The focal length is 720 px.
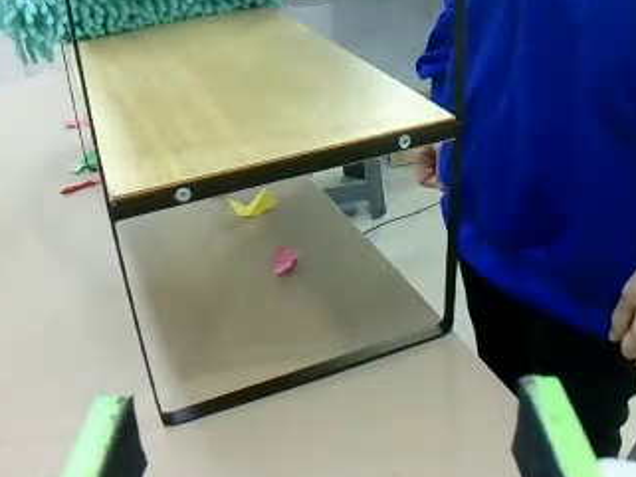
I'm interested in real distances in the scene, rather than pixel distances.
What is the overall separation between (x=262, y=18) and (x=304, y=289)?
10.02 inches

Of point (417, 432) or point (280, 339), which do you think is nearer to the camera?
point (417, 432)

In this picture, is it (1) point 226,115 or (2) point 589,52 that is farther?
(2) point 589,52

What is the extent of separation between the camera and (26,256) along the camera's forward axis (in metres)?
0.61

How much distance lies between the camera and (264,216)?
0.65 metres

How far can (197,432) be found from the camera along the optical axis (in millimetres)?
430

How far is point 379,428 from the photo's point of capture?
0.43m

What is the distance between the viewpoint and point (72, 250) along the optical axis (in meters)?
0.62

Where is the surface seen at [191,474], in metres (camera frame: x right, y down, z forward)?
(-0.073, 0.139, 0.401)

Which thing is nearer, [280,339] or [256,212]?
[280,339]

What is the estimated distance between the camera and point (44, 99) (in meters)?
0.96

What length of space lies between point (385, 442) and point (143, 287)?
24.7 centimetres

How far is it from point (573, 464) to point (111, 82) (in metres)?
0.47

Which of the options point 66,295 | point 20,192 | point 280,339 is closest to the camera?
point 280,339

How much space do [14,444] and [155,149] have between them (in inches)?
8.36

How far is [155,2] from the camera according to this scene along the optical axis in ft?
2.06

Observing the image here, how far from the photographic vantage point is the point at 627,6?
1.448ft

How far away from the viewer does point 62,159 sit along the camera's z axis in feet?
2.56

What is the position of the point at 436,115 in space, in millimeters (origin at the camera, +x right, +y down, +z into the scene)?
(70, -71, 410)

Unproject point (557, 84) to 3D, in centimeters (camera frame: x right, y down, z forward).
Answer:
(18.5, -11.7, 52.1)

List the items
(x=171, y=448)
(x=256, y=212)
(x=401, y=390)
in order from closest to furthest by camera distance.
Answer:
(x=171, y=448), (x=401, y=390), (x=256, y=212)

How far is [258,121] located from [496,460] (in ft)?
0.81

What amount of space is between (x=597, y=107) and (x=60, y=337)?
0.44 m
